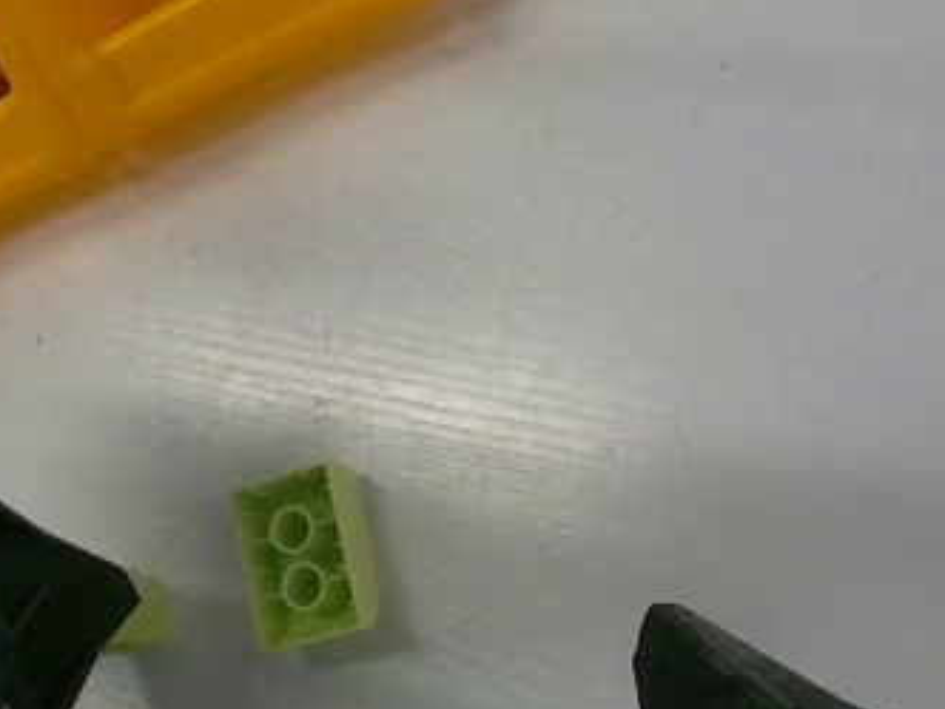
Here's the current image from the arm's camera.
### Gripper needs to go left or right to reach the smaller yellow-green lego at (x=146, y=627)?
Left.

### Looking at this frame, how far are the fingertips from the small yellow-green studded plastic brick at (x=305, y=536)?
16.5 centimeters.

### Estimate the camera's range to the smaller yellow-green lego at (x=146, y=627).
34.4 centimeters.

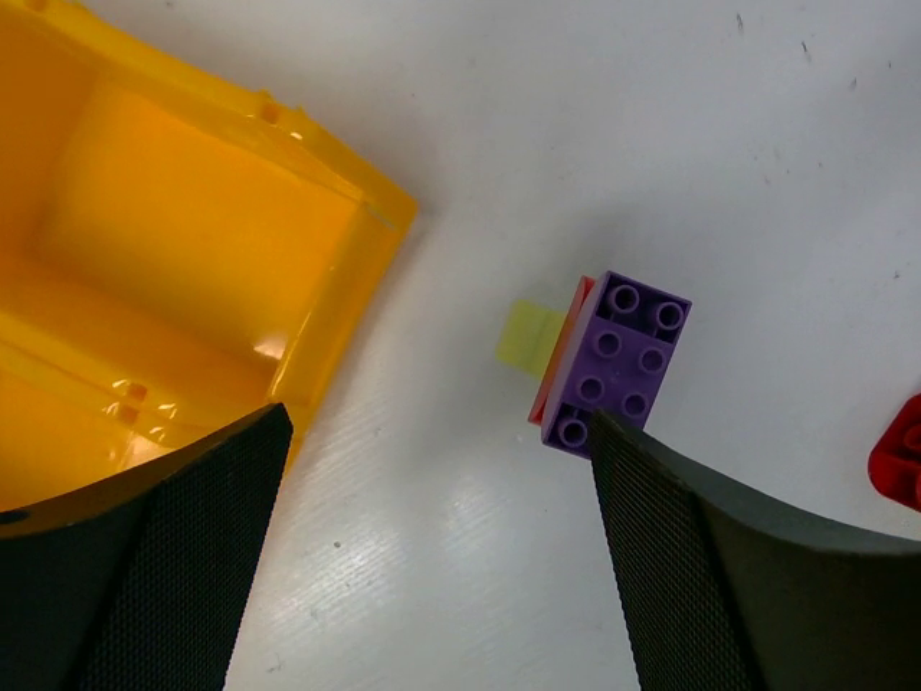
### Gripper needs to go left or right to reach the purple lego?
Right.

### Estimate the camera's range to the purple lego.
18.8 centimeters.

